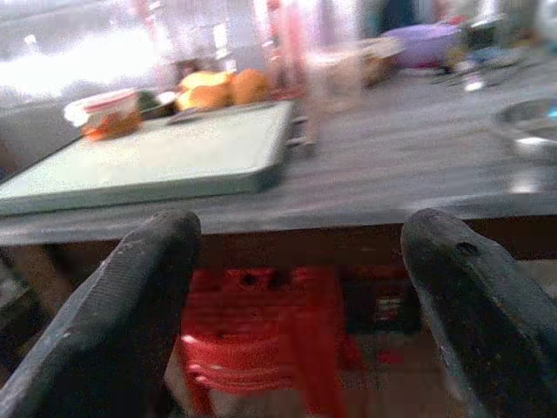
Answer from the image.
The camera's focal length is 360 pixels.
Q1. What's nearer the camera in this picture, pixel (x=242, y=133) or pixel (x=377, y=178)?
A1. pixel (x=377, y=178)

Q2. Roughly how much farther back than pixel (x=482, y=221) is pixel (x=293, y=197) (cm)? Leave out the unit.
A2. 6.5

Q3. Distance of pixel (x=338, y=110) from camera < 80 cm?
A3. yes

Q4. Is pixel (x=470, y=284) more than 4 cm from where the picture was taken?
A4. yes

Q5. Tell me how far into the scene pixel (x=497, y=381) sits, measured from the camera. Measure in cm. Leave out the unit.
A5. 6.2

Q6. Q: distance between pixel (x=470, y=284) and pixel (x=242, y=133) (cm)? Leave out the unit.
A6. 43.2

